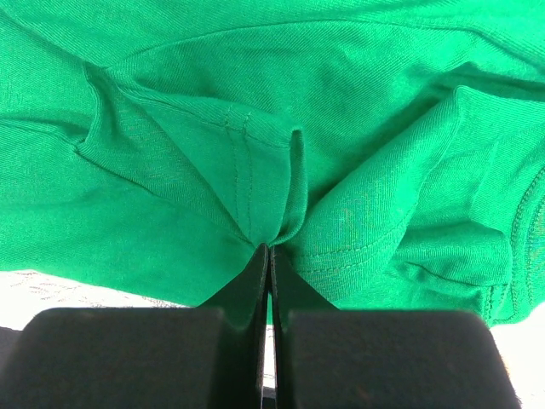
<question>Need depth of pixel (x=112, y=35) from the camera. I need it in centimeters.</question>
<answer>Looks like 11.8 centimeters.</answer>
<question>Need depth of pixel (x=90, y=159) from the camera. I need it in centimeters.</question>
<answer>Looks like 13.6 centimeters.</answer>
<question>Need depth of pixel (x=157, y=150) from the camera. I need it in centimeters.</question>
<answer>Looks like 13.9 centimeters.</answer>
<question>Need depth of pixel (x=452, y=252) from the camera. I need it in centimeters.</question>
<answer>Looks like 14.8 centimeters.</answer>
<question>Need depth of pixel (x=323, y=279) from the camera. I need it in centimeters.</question>
<answer>Looks like 13.7 centimeters.</answer>
